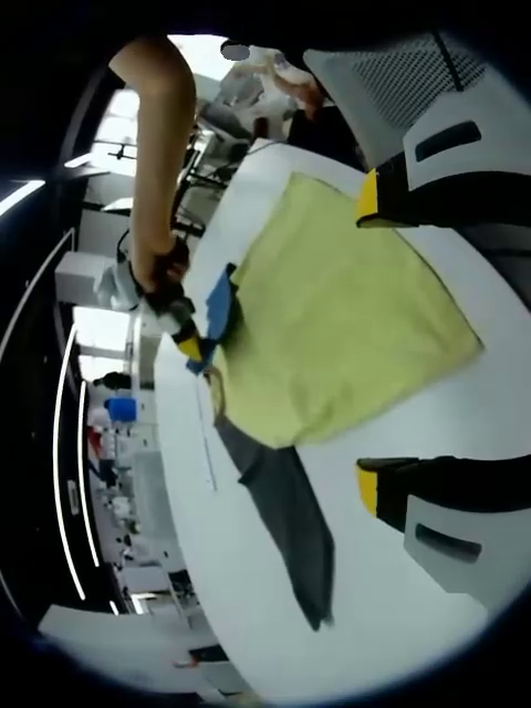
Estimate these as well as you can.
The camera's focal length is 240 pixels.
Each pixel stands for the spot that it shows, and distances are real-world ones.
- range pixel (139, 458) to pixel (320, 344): 1.10 m
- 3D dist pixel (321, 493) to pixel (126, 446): 2.36 m
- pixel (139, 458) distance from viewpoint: 0.94 m
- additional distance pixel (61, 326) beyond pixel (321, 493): 3.76 m
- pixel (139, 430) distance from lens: 2.07 m
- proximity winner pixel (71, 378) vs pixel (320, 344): pixel (320, 344)
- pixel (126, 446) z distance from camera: 1.92 m
